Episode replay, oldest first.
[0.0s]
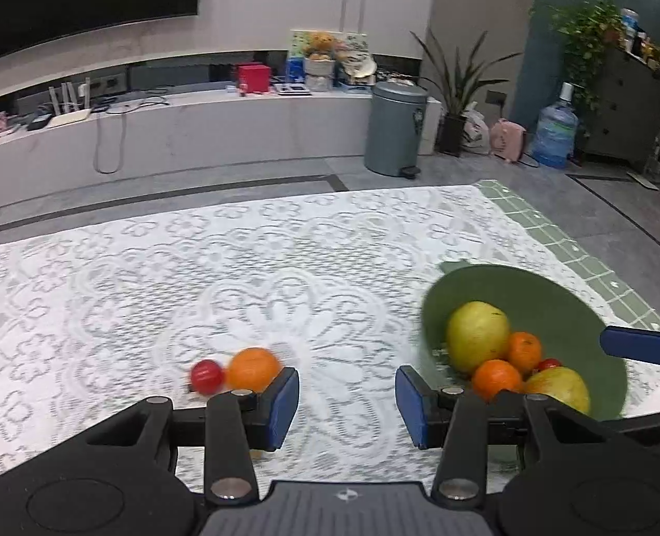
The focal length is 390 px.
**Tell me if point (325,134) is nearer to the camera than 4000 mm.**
Yes.

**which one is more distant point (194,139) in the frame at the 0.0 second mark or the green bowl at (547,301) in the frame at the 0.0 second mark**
point (194,139) in the frame at the 0.0 second mark

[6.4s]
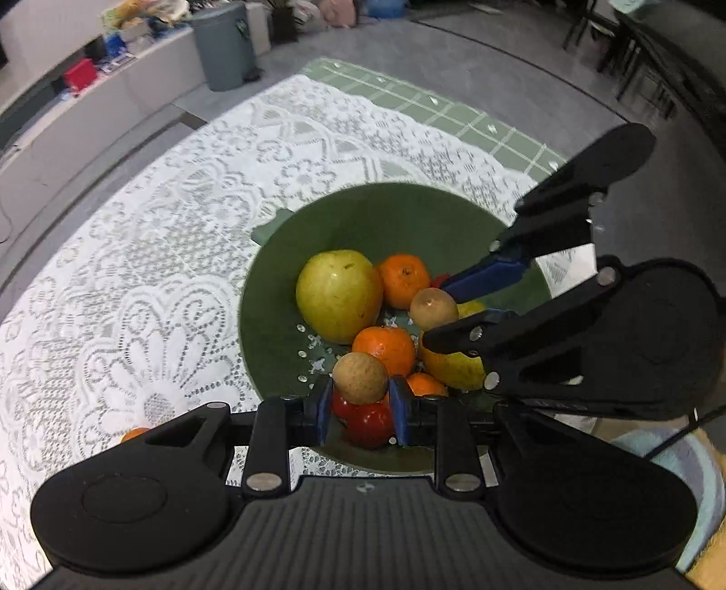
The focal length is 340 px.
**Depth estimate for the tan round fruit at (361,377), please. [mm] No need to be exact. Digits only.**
148

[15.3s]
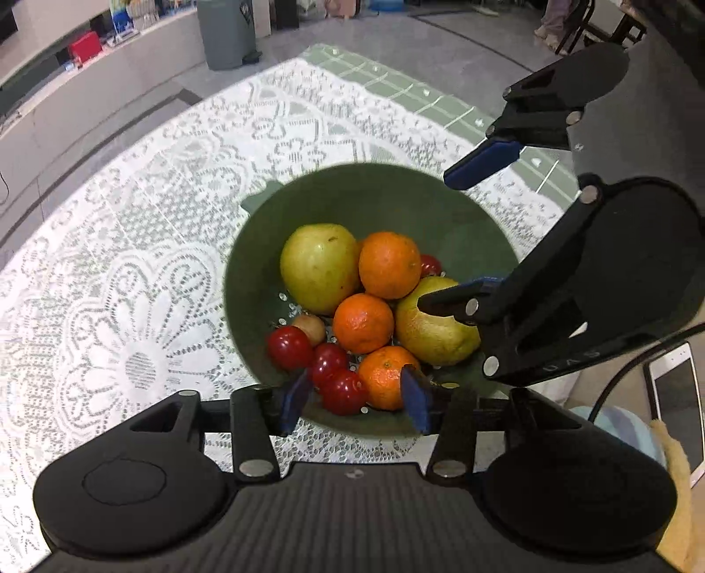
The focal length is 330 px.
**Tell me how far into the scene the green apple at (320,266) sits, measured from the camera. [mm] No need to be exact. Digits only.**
228

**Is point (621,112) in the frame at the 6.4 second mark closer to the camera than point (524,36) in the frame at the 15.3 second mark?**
Yes.

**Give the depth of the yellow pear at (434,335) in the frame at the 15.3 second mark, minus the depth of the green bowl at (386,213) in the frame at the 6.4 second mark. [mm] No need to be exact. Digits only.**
-41

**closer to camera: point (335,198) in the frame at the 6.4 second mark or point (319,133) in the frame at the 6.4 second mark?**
point (335,198) in the frame at the 6.4 second mark

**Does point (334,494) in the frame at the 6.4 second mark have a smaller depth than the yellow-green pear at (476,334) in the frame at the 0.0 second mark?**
Yes.

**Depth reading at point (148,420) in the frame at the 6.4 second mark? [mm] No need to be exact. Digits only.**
236

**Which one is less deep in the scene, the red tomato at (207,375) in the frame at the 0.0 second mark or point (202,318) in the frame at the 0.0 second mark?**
red tomato at (207,375) in the frame at the 0.0 second mark

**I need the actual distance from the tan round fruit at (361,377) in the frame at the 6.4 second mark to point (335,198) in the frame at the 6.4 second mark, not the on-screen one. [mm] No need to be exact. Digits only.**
141

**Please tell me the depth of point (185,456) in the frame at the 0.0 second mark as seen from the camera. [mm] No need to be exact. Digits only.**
265

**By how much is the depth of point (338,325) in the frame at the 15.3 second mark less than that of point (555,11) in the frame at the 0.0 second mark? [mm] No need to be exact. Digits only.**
1602

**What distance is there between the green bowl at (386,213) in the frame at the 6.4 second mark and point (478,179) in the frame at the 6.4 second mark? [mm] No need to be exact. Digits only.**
172

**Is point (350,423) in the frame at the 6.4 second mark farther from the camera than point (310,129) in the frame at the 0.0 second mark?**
No.

